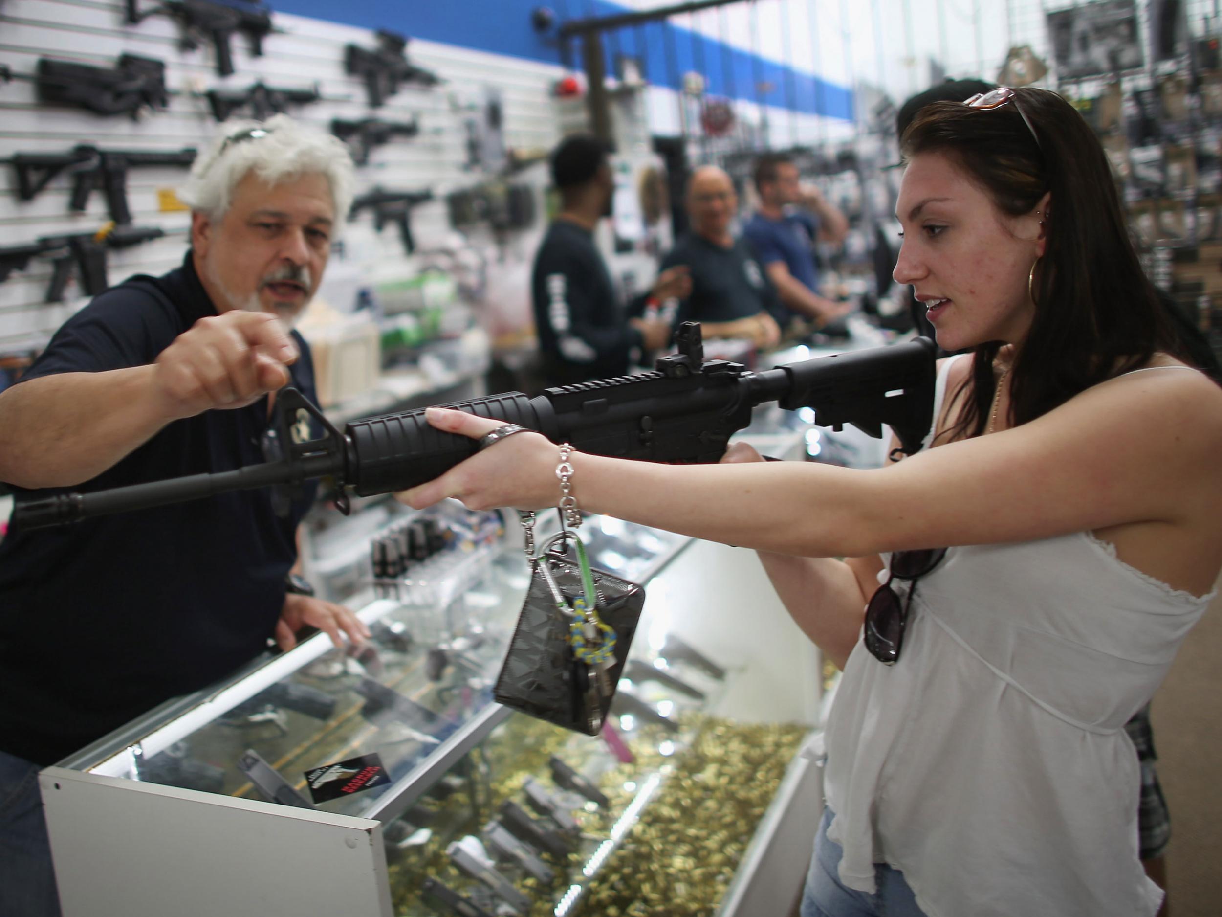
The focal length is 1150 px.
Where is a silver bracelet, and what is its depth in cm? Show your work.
Location: (567, 488)
Edge pixels: (562, 443), (571, 527)
Span in the image = sqrt((571 - 562)^2 + (527 - 443)^2) = 84 px
Real span ≈ 6.4 cm
Distance from the camera = focal length * real span / span in the image = 1150 * 6.4 / 84 = 87.6 cm
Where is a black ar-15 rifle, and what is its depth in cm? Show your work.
Location: (577, 418)
Edge pixels: (12, 514), (929, 374)
Span in the image = sqrt((929 - 12)^2 + (514 - 374)^2) = 928 px
Real span ≈ 78.6 cm
Distance from the camera = focal length * real span / span in the image = 1150 * 78.6 / 928 = 97.4 cm
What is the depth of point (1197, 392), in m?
0.841
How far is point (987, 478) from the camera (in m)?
0.842
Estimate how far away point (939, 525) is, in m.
0.853
